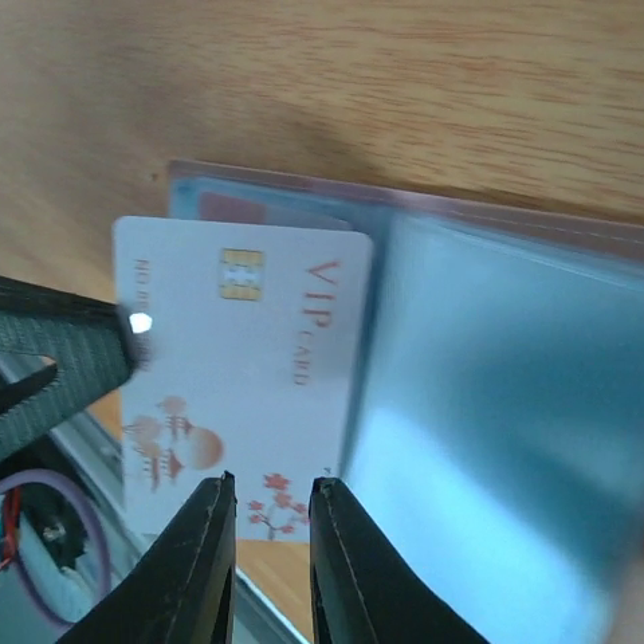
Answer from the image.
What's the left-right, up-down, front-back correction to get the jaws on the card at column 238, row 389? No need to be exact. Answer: Go 0.01 m to the left, 0.00 m up and 0.03 m forward.
